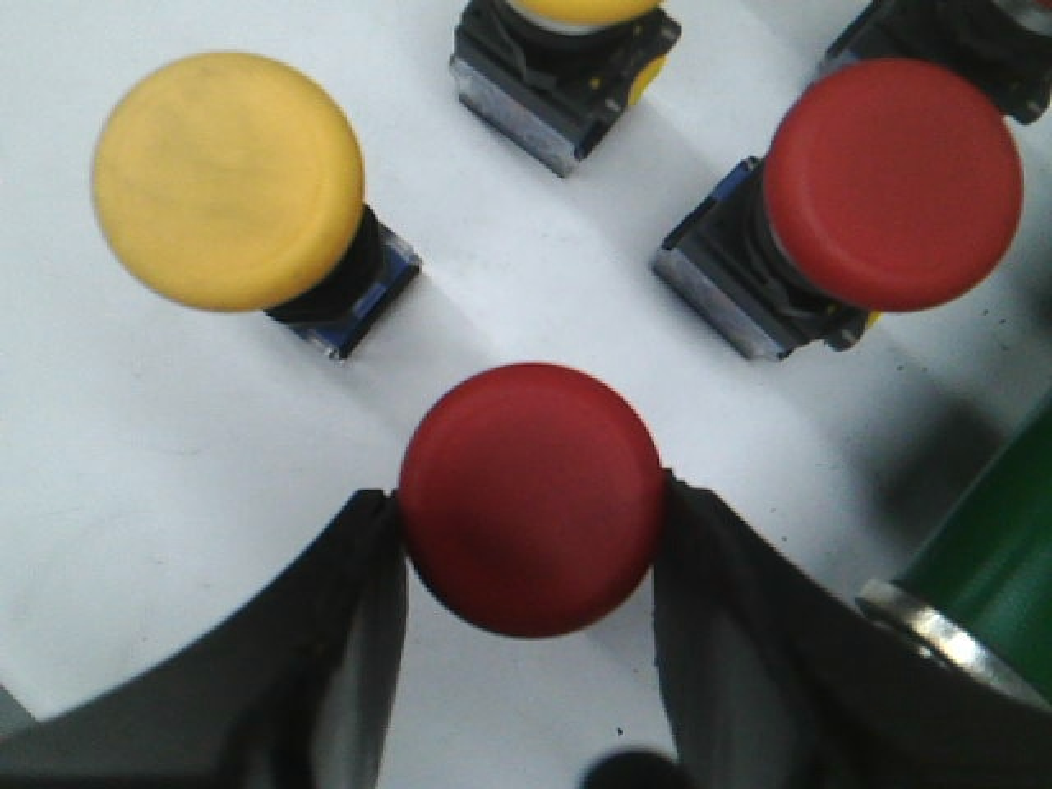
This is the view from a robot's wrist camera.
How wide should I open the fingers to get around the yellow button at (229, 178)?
I'd put it at 38 mm.
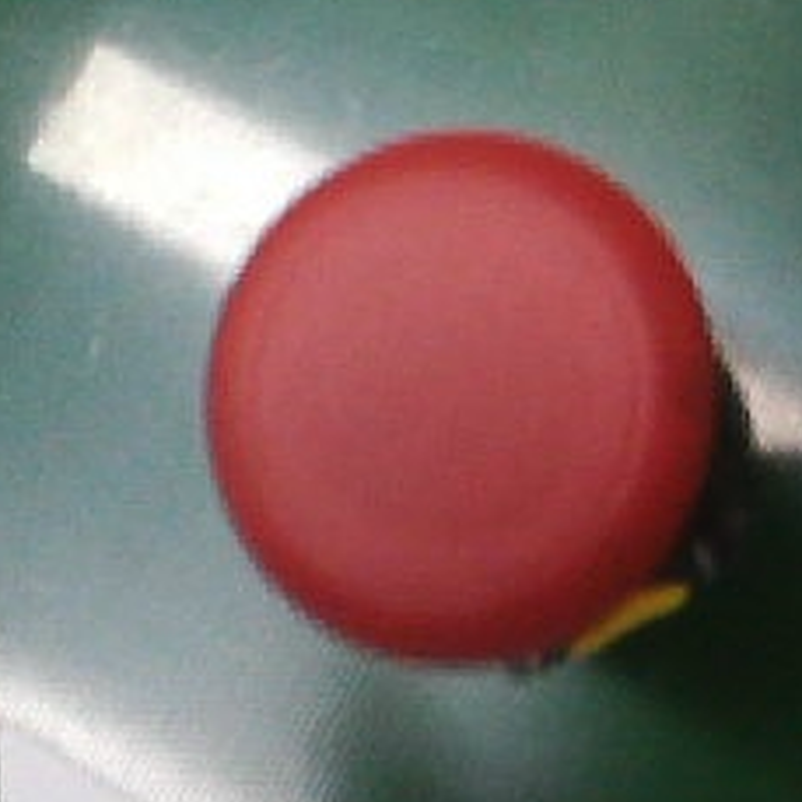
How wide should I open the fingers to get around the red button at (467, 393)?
I'd put it at 37 mm.
